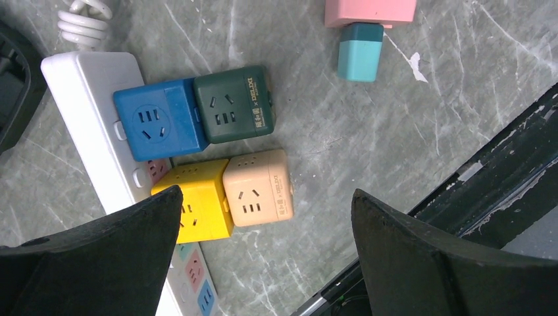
- In which direction, left or right, would the pink cube-shaped socket block at pixel column 388, row 12 need to slide to be horizontally centred in this wrist-camera image?
A. right B. left
- B
- In camera terms, the target is the teal plug at pixel column 363, row 34: what left/right, up/down and forward/back move should the pink cube-shaped socket block at pixel column 388, row 12 make to get there? Give it in inches.
- Left: 0.6 inches; down: 0.4 inches; forward: 0.5 inches
- Robot gripper fingers open to 0.5 inches: is the teal plug narrow enough to fit between them?
A. Yes B. No
- B
